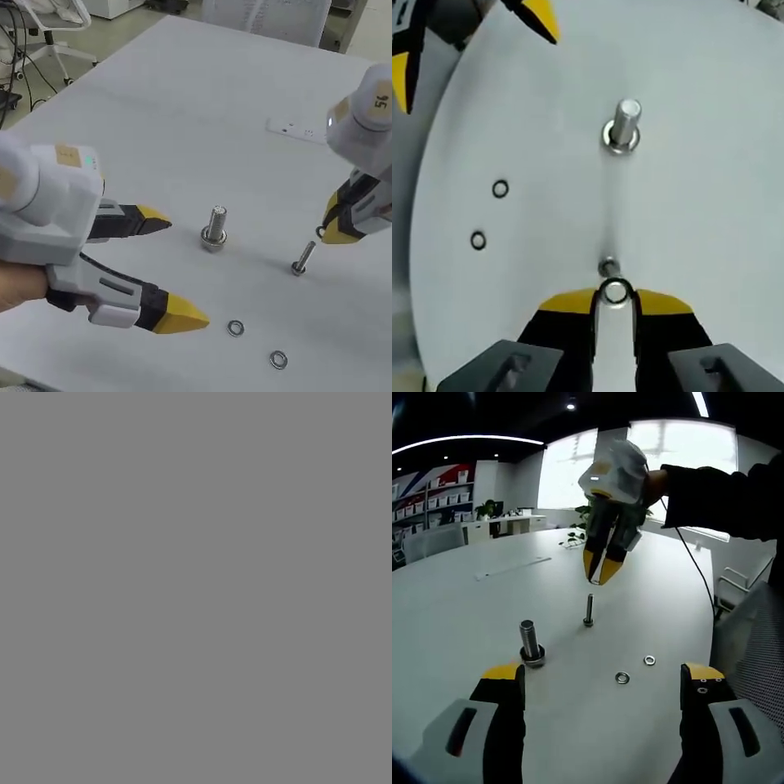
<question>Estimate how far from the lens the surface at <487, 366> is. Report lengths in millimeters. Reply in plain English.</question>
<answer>The depth is 47mm.</answer>
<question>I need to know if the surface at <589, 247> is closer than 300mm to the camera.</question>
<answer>yes</answer>
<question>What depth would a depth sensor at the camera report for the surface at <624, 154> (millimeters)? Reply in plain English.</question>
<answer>The camera is 220mm from the surface at <624, 154>.</answer>
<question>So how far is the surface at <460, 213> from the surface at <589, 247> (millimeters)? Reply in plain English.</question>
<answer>Estimated: 134mm.</answer>
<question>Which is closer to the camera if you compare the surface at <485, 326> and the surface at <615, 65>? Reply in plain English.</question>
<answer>Going with the surface at <485, 326>.</answer>
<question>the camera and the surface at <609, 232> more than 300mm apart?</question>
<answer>no</answer>
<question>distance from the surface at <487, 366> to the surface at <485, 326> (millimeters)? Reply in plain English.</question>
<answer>Roughly 182mm.</answer>
